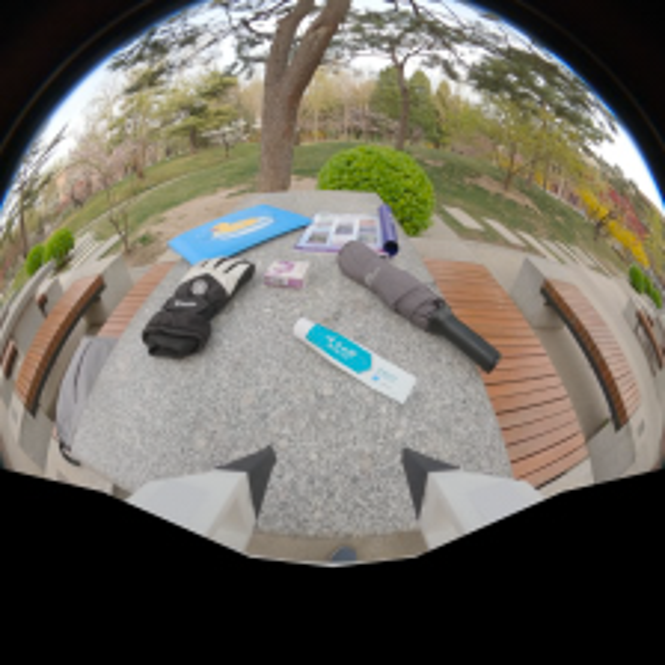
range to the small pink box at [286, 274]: 44 centimetres.
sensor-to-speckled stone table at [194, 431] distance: 25 centimetres.
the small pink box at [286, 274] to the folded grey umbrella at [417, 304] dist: 22 centimetres.
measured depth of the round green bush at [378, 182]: 166 centimetres.
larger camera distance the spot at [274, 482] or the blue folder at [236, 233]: The blue folder at [236, 233].
